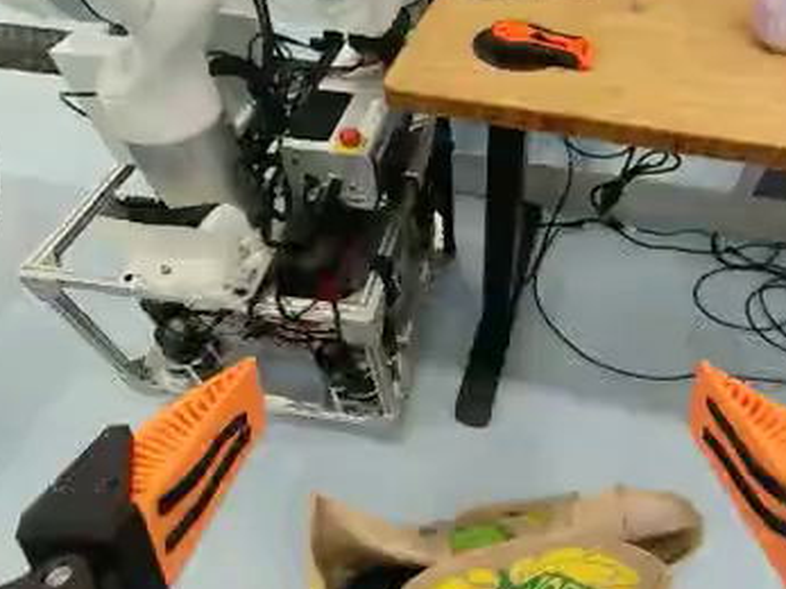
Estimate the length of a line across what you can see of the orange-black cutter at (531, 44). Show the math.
Real size ≈ 11.3 cm
Edges: (474, 44), (590, 44)
Size in the image = 590 − 474 = 116 px
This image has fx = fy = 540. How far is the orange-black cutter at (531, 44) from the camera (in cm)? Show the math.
Depth = focal length × real size / size in the image = 540 × 11.3 / 116 = 52.6 cm
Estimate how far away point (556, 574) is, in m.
0.68
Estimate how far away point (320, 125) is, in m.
0.76
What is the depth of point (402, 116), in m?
0.83
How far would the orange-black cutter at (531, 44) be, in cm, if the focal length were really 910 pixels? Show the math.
Depth = focal length × real size / size in the image = 910 × 11.3 / 116 = 88.6 cm
